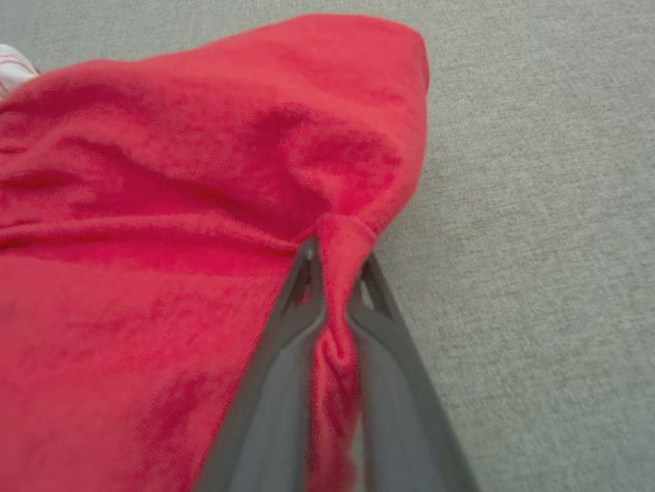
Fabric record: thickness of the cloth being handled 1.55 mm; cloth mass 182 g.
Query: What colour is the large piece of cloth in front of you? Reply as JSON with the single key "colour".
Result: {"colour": "red"}
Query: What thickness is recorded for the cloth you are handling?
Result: The cloth's recorded thickness is 1.55 mm.
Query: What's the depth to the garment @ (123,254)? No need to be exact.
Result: 5 in from the camera.
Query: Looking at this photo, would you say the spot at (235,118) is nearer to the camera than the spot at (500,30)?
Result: Yes
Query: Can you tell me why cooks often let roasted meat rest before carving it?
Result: Resting helps the meat hold on to its juices, so less runs out when it is carved.
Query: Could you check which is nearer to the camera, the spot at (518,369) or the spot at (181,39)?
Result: The spot at (518,369) is closer.
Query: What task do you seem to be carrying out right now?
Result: I seem to be gripping and handling a piece of fabric, perhaps to fold or move it.
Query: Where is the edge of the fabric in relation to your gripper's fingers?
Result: The edge of the fabric is pinched between the two gripper fingers.
